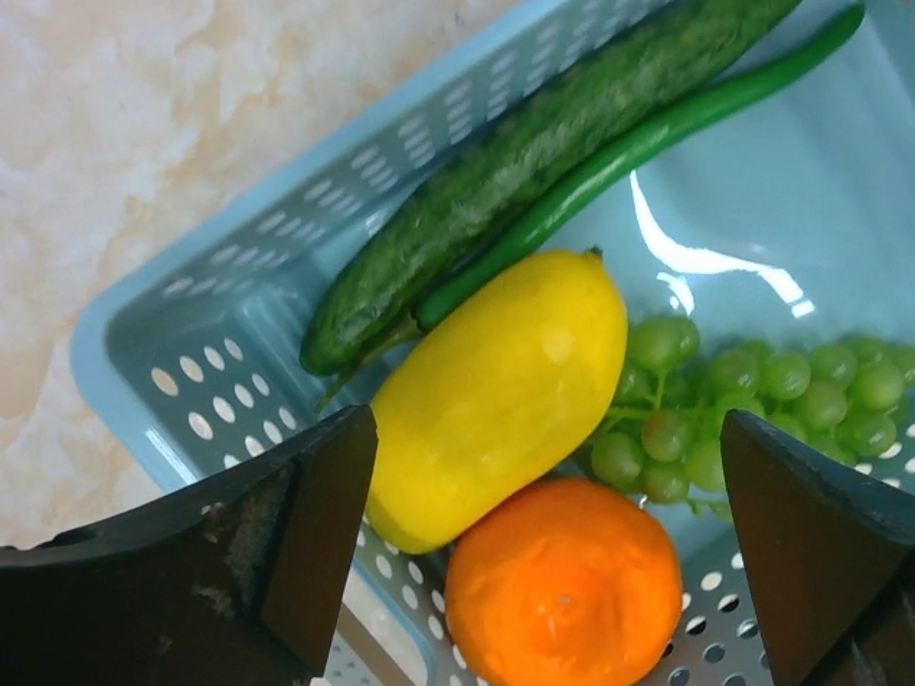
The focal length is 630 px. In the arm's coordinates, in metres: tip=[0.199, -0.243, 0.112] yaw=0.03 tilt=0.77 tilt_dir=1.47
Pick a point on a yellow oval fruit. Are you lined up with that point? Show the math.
Yellow oval fruit: pixel (493, 402)
Going straight down, the gripper lands at: (525, 395)
Gap right in the image ~ -0.010 m
Gap up in the image ~ -0.002 m
Image right, in the arm's axes = (cos(yaw), sin(yaw)) = (cos(0.03), sin(0.03)) = (1.000, 0.030)
Image up, in the arm's axes = (-sin(yaw), cos(yaw)) = (-0.030, 1.000)
Move = gap right * image right + gap up * image up = -0.010 * (1.000, 0.030) + (-0.002) * (-0.030, 1.000) = (-0.010, -0.002) m
Goal = tip + move = (0.199, -0.243) + (-0.010, -0.002) = (0.189, -0.245) m
Distance to move = sqrt((-0.010)**2 + (-0.002)**2) = 0.010 m
Lined up (within 0.02 m)? 0.010 < 0.02, so yes
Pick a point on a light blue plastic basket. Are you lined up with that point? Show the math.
Light blue plastic basket: pixel (882, 208)
Going straight down, the gripper lands at: (525, 395)
Gap right in the image ~ 0.154 m
Gap up in the image ~ 0.065 m
Image right, in the arm's axes = (cos(yaw), sin(yaw)) = (cos(0.03), sin(0.03)) = (1.000, 0.030)
Image up, in the arm's axes = (-sin(yaw), cos(yaw)) = (-0.030, 1.000)
Move = gap right * image right + gap up * image up = 0.154 * (1.000, 0.030) + 0.065 * (-0.030, 1.000) = (0.152, 0.070) m
Goal = tip + move = (0.199, -0.243) + (0.152, 0.070) = (0.351, -0.173) m
Distance to move = sqrt(0.152**2 + 0.070**2) = 0.167 m
Lined up (within 0.02 m)? 0.167 >= 0.02, so no
